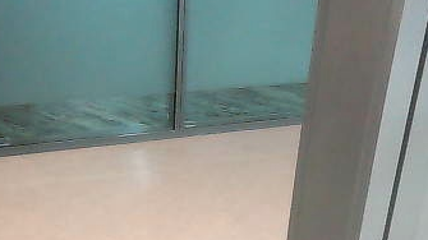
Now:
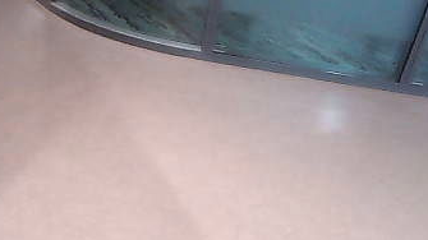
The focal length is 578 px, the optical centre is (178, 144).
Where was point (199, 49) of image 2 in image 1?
out of view
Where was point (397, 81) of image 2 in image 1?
[173, 128]
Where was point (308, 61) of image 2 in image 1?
[92, 131]
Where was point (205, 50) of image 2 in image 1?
out of view
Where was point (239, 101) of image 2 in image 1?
[36, 191]
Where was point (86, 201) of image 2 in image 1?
out of view
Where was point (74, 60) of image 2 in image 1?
out of view
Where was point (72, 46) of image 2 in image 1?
out of view
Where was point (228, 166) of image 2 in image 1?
out of view
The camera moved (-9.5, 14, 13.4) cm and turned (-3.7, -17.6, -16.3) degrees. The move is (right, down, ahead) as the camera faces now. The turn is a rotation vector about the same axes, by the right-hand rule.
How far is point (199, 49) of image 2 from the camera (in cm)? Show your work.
In image 1: out of view, so can't triangulate
Estimated depth ≈ 260.7 cm
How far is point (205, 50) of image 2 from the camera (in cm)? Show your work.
In image 1: out of view, so can't triangulate
Estimated depth ≈ 260.7 cm
